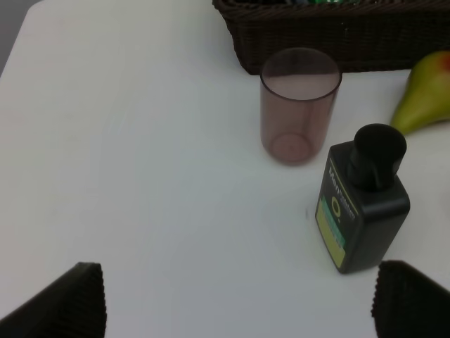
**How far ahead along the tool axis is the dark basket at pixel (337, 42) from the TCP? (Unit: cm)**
Roughly 35.0 centimeters.

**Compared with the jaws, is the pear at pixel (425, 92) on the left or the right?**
Pretty sure it's right.

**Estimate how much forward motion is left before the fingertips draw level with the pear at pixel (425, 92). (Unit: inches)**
11.5 inches or so.

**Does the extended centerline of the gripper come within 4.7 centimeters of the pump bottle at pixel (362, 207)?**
No

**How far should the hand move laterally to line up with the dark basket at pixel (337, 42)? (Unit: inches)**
Best guess: 4.3 inches right.

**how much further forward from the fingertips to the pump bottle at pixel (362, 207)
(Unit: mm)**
136 millimeters forward.

